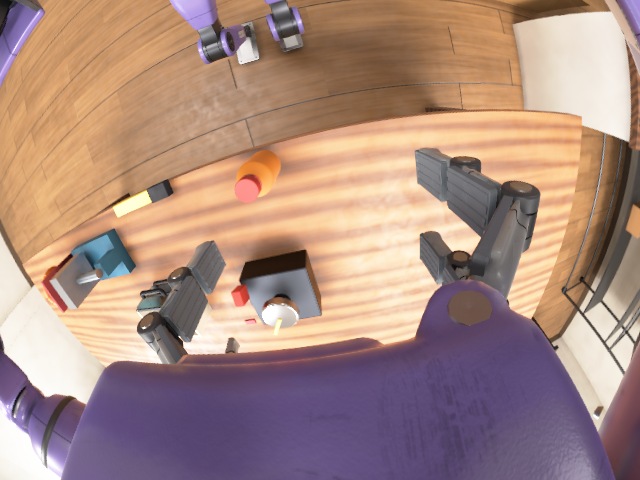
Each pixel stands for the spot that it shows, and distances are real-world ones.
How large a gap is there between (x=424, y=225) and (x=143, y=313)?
65.3cm

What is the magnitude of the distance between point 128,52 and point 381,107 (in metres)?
1.41

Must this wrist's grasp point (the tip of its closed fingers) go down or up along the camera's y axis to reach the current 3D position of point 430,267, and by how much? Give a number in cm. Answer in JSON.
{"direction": "down", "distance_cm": 2.2}

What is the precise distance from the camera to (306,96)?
39.34 inches

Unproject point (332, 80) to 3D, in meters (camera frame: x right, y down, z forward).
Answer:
(0.057, -0.731, 0.962)

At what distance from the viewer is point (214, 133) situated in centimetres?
106.1

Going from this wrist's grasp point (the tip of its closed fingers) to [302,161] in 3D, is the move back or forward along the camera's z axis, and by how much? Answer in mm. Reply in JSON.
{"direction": "forward", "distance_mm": 239}

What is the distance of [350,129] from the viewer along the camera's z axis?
14.21 inches

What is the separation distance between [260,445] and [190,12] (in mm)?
752

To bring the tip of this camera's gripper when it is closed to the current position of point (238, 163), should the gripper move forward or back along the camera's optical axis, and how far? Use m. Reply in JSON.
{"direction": "forward", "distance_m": 0.235}

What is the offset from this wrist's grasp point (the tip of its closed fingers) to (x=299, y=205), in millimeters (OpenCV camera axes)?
(-33, -55, 279)

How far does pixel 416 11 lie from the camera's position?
75.5cm

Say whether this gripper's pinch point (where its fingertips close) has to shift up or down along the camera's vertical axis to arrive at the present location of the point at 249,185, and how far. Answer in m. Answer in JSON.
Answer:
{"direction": "up", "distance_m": 0.057}

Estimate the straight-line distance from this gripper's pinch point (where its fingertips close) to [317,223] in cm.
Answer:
29.9

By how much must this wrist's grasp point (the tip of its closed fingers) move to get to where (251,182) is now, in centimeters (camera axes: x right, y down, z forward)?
(-7.6, -6.0, 12.1)

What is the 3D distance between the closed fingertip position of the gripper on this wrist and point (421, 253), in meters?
0.07

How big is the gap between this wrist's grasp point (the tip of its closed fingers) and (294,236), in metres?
0.31

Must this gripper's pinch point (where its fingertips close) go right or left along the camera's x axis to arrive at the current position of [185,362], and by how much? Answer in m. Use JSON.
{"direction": "left", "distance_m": 0.026}

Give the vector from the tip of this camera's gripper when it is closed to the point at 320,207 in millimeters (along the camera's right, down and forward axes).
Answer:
(4, -52, 282)

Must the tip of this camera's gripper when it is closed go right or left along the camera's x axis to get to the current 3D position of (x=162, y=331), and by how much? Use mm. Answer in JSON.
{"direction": "left", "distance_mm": 63}
